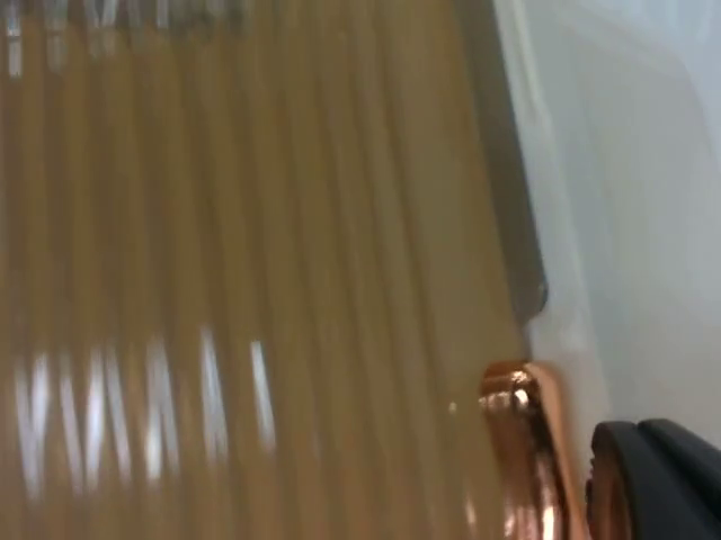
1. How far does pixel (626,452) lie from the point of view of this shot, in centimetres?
11 centimetres.
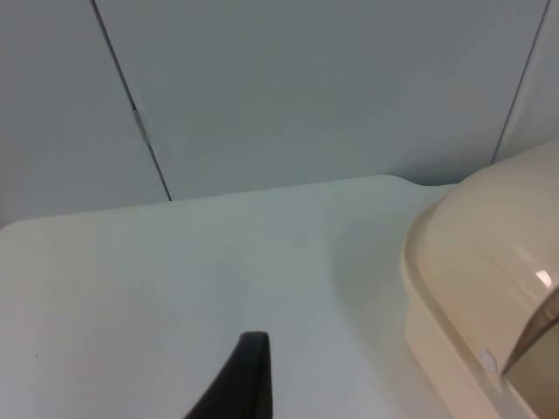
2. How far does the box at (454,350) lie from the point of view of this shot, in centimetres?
38 centimetres.
